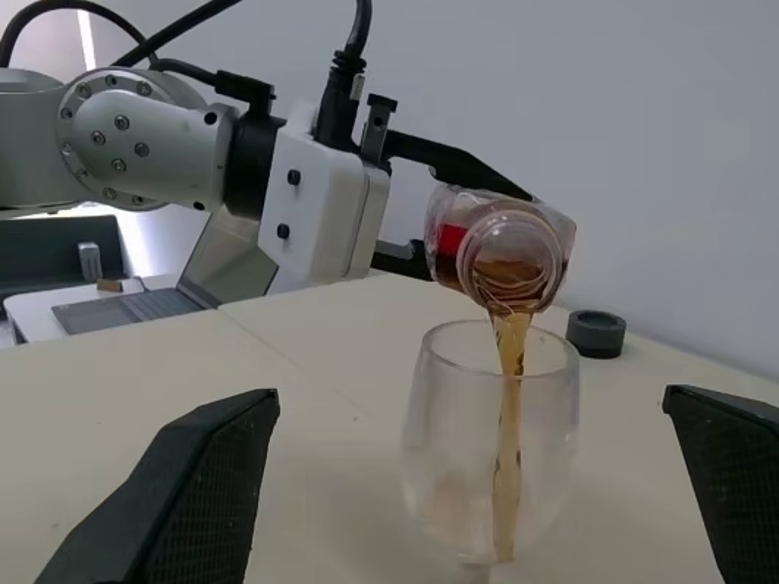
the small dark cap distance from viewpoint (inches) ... 25.8
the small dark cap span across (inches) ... 2.5
